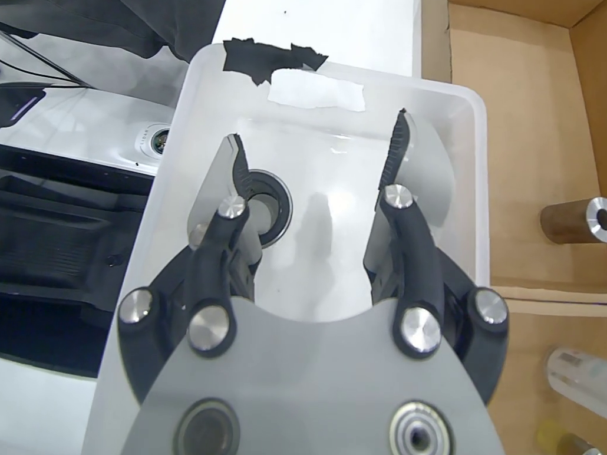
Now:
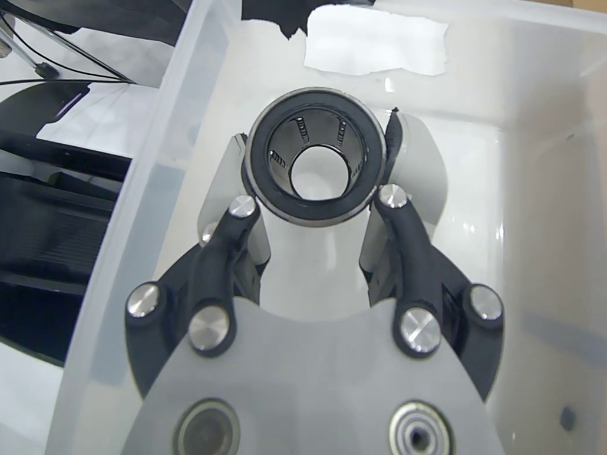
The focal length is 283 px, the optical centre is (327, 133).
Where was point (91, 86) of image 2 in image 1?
[46, 90]
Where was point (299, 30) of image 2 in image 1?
[265, 81]
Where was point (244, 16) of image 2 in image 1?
[225, 69]
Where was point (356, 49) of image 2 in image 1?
[305, 93]
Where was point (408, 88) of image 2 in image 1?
[341, 117]
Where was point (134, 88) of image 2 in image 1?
[92, 93]
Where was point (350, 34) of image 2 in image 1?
[300, 85]
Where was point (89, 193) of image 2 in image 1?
[46, 197]
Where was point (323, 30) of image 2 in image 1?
[281, 82]
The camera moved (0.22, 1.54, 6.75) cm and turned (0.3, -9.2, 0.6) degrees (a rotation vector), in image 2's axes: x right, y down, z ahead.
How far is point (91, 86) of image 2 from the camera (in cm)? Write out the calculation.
In image 1: (46, 90)
Lens distortion: too large to triangulate
Depth by eye ~ 50.4 cm
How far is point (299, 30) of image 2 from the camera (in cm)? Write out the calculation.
In image 1: (265, 81)
Lens distortion: small
With the camera's turn undone = (265, 81) rotated by (-0.3, 9.2, -0.6) degrees = (311, 84)
Parallax in y = 84 - 30 = 54 px
Pixels from centre = 84 - 133 = -49 px
Depth = (focal length * move down - pixels from centre * move ahead) / parallax = (283 * 1.54 - (-49) * 6.75) / 54 = (435.82 - (-330.75)) / 54 = 766.57 / 54 = 14.2 cm
